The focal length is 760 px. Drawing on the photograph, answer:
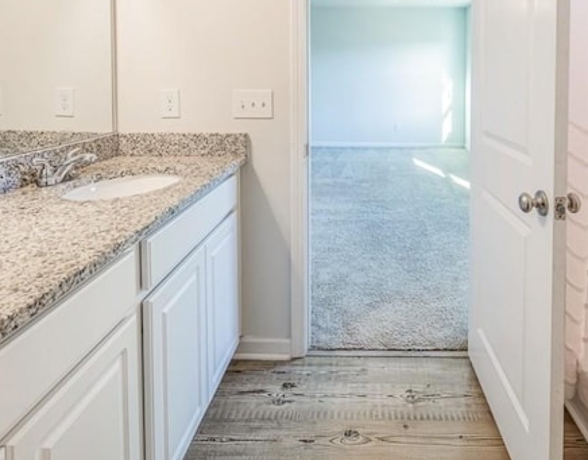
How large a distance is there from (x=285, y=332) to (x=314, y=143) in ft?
32.8

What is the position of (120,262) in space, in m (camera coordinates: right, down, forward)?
(-0.34, 0.06, 1.51)

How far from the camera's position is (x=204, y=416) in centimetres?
256

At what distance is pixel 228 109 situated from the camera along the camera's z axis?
2999mm

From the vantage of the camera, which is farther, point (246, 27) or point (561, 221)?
point (246, 27)

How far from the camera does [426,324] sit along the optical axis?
11.6 ft

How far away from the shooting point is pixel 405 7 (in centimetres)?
1208

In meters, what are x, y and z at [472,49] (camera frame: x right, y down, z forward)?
(0.64, -0.65, 2.70)

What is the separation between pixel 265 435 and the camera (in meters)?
2.45

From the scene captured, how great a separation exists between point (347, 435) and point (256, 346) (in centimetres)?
78

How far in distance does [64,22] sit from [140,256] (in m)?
1.23

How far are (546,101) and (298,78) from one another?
1373 mm

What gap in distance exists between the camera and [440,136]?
1256cm

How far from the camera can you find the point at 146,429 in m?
1.73

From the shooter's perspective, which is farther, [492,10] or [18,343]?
[492,10]

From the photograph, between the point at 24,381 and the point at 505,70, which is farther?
the point at 505,70

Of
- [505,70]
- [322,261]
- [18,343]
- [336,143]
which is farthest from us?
[336,143]

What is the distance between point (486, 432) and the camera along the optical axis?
95.6 inches

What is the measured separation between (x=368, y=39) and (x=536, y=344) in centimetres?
1097

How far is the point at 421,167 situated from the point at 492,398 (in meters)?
7.53

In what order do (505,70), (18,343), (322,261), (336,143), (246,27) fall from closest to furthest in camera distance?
(18,343)
(505,70)
(246,27)
(322,261)
(336,143)

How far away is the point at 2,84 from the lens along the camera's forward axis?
6.97 feet

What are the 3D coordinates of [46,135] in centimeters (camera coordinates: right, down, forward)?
(-77, -29, 242)
